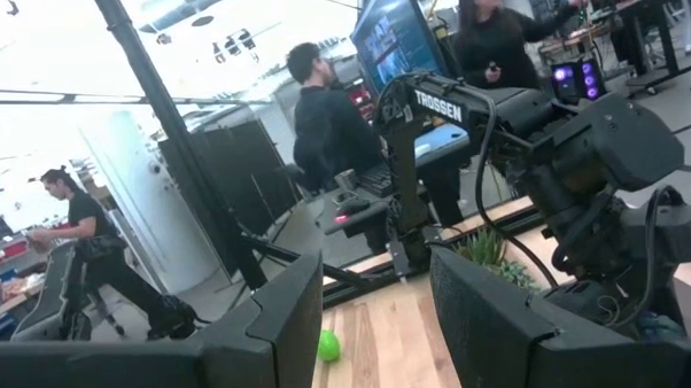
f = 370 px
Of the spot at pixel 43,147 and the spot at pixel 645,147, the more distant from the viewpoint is the spot at pixel 43,147.
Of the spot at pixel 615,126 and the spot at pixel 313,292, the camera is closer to the spot at pixel 313,292.
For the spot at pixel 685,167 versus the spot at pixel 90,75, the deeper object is the spot at pixel 90,75.
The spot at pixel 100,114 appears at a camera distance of 380 centimetres.
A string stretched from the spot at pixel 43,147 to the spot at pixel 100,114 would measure 61 centimetres.
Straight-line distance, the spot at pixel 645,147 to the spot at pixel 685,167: 304 centimetres.
